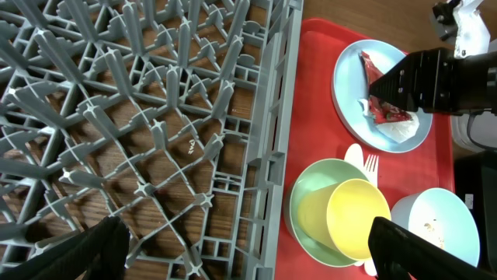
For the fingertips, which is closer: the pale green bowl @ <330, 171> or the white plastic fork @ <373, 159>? The pale green bowl
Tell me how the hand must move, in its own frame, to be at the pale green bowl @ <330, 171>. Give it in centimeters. 10.1cm to the right; 9.9cm down; 19.3cm forward
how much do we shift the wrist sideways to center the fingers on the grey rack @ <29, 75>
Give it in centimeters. 22.8cm to the left
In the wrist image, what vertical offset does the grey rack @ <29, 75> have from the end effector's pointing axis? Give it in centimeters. 1.9cm up
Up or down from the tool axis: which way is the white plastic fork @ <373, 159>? Down
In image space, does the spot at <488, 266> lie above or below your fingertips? Below
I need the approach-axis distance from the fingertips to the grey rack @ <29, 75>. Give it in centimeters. 19.2cm
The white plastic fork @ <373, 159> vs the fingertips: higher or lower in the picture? Higher
